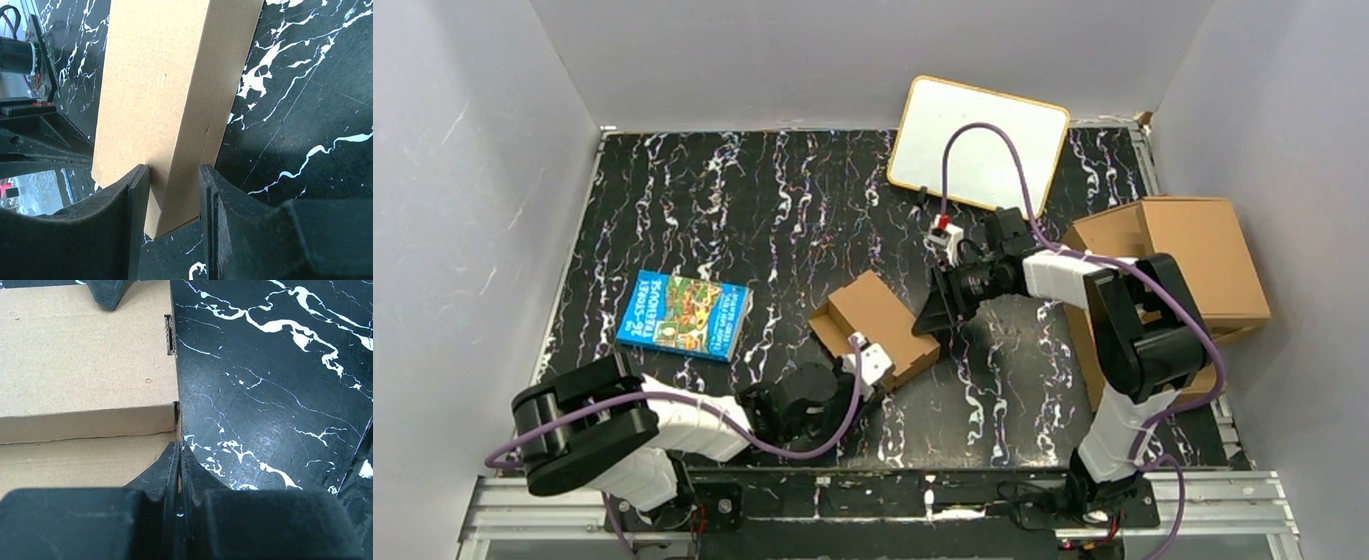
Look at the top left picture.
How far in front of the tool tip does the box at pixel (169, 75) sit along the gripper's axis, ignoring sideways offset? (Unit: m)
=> 0.029
